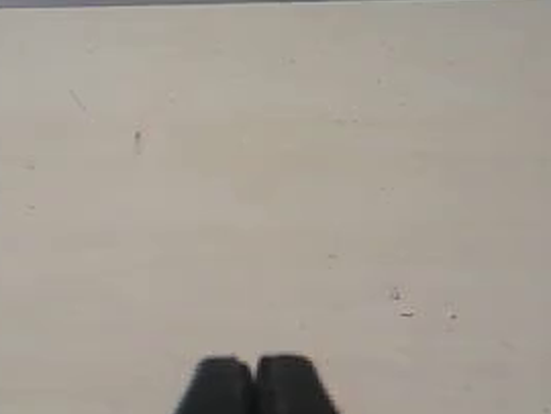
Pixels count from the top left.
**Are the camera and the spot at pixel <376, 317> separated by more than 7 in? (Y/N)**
Y

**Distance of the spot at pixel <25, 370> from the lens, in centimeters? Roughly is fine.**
39 cm

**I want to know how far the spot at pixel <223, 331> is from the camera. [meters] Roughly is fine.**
0.40 m

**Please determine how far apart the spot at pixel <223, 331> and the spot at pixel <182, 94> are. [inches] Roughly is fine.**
8 in

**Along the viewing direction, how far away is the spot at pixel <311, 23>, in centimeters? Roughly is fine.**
64 cm

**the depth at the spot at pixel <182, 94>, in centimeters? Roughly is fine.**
57 cm

